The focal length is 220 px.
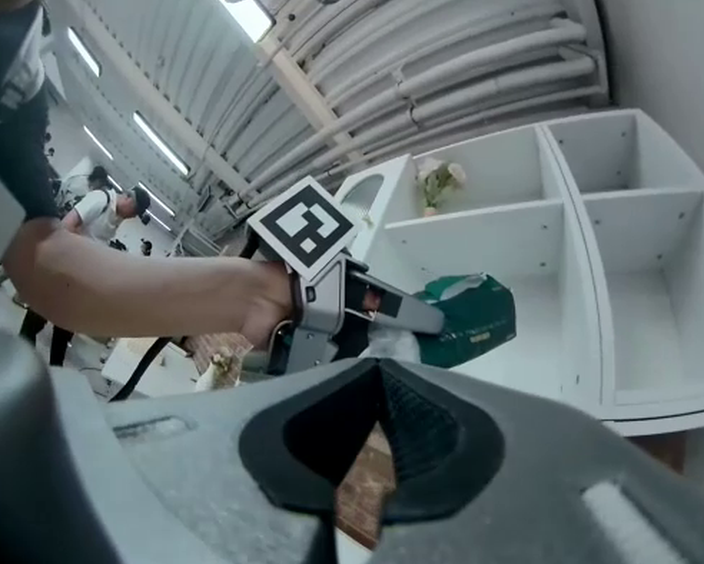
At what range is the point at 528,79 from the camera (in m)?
0.52

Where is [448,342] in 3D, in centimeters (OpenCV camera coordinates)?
(8.6, 5.8, 18.4)

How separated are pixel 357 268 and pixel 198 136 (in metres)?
3.77

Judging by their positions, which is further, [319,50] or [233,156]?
[233,156]

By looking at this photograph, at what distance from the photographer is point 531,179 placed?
1.571 ft

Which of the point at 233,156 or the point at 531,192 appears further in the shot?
the point at 233,156

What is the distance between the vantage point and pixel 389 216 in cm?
54.1

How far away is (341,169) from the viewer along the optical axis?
5.324 feet

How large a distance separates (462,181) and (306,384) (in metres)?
0.66

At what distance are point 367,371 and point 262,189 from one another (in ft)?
9.33

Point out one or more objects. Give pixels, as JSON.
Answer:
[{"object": "pack", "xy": [472, 311]}]

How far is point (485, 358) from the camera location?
43.4 centimetres

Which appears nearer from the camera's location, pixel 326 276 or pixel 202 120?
pixel 326 276

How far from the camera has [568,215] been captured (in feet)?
0.78

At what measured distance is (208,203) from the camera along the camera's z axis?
3539mm

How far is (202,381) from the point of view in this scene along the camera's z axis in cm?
118.7

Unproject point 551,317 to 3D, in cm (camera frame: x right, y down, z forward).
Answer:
(44.0, 9.7, 36.9)

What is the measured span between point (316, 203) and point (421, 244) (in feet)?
1.38
